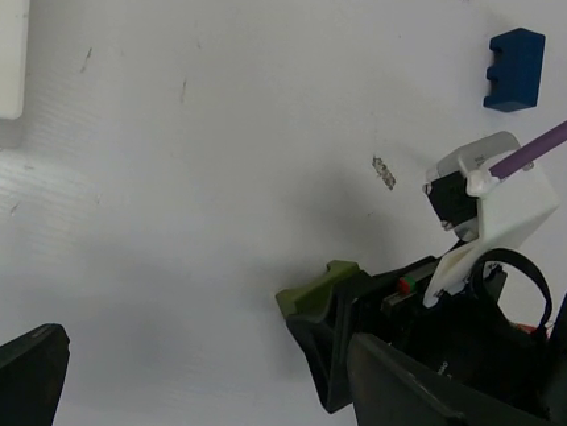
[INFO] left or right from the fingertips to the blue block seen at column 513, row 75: Right.
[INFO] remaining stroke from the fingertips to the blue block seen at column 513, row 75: 32.0 cm.
